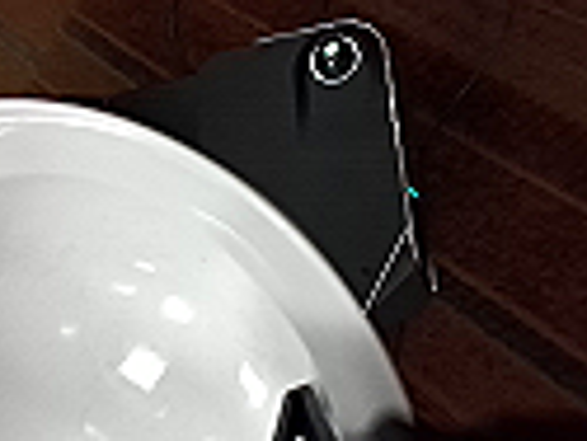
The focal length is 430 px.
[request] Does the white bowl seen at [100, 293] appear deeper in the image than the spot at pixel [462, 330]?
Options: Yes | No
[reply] No
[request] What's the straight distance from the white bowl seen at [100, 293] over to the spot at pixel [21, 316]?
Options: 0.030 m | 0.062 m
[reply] 0.030 m
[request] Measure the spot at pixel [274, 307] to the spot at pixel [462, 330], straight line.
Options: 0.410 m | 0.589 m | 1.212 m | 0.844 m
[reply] 0.589 m
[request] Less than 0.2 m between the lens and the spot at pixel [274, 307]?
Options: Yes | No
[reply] Yes
